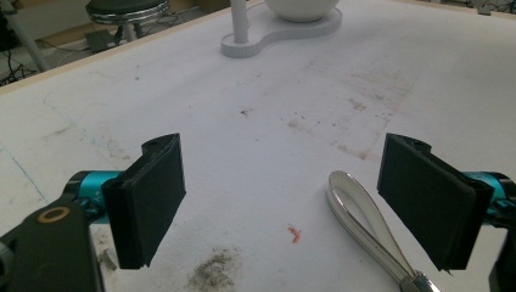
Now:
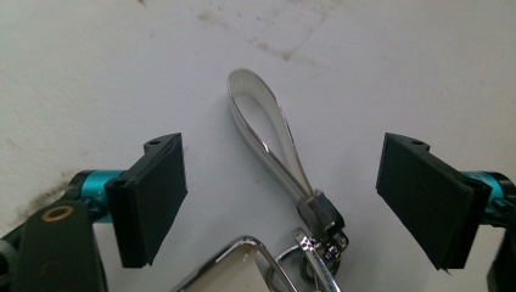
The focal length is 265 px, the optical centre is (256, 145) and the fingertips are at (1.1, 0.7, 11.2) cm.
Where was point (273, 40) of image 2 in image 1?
[349, 143]
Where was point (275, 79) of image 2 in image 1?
[358, 175]
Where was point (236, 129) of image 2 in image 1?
[335, 216]
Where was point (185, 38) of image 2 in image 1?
[281, 142]
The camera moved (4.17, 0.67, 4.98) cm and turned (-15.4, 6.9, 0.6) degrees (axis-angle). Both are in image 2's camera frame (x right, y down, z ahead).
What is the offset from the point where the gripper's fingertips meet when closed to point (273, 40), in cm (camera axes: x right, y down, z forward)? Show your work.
In image 1: (349, 143)
Lens distortion: small
Without the rotation = (349, 143) rotated by (15.4, -6.9, -0.6) degrees = (317, 70)
Parallax in x = 317 - 273 = 44 px
Pixels from centre = 317 - 256 = 61 px
Depth = (focal length * move right - pixels from centre * move ahead) / parallax = (265 * 4.17 - 61 * 4.98) / 44 = (1105.05 - 303.78) / 44 = 801.27 / 44 = 18.2 cm
Right of the camera = (x - centre x) * depth / focal length = (273 - 256) * 18.2 / 265 = 1.2 cm
Down from the camera = (y - centre y) * depth / focal length = (40 - 145) * 18.2 / 265 = -7.2 cm
Offset = (right, down, depth) - fingertips = (1.2, -7.2, 18.2) - (1.1, 0.7, 11.2) = (0.1, -7.9, 7.0) cm
Between the fingers? no
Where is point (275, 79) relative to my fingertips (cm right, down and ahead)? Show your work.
In image 1: (358, 175)
Lens distortion: small
Without the rotation = (358, 175) rotated by (15.4, -6.9, -0.6) degrees = (323, 103)
Parallax in x = 323 - 275 = 48 px
Pixels from centre = 323 - 256 = 67 px
Depth = (focal length * move right - pixels from centre * move ahead) / parallax = (265 * 4.17 - 67 * 4.98) / 48 = (1105.05 - 333.66) / 48 = 771.39 / 48 = 16.1 cm
Right of the camera = (x - centre x) * depth / focal length = (275 - 256) * 16.1 / 265 = 1.2 cm
Down from the camera = (y - centre y) * depth / focal length = (79 - 145) * 16.1 / 265 = -4.0 cm
Offset = (right, down, depth) - fingertips = (1.2, -4.0, 16.1) - (1.1, 0.7, 11.2) = (0.1, -4.7, 4.9) cm
Between the fingers? no
